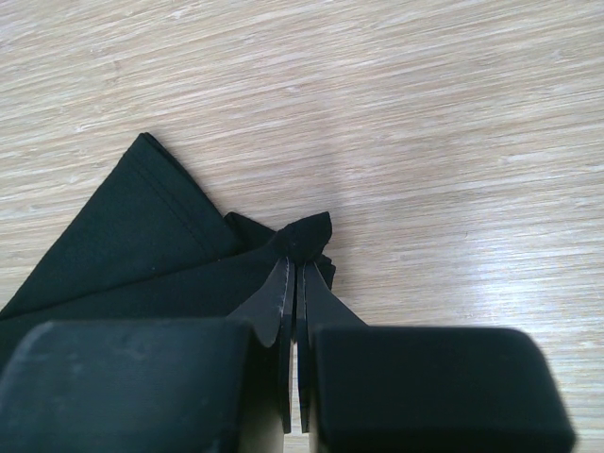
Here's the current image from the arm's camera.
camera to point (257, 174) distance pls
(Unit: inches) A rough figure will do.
9 inches from the camera.
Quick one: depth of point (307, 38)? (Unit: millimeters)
It's about 221 millimeters away.
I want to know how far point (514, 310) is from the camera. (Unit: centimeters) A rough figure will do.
I'd estimate 19 centimeters.
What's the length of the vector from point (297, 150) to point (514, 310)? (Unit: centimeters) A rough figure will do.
roughly 15 centimeters
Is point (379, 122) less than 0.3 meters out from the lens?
Yes.
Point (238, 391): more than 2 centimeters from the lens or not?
Yes.
